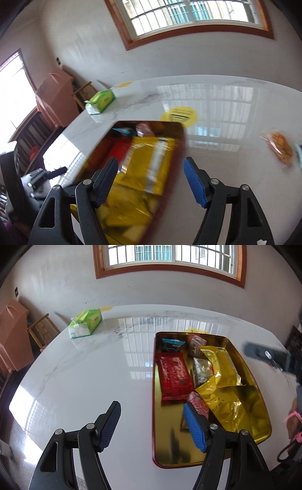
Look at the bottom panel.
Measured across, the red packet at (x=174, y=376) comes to 5.5 cm.
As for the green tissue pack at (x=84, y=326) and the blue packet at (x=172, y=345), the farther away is the green tissue pack.
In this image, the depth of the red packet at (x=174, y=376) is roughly 19.9 cm.
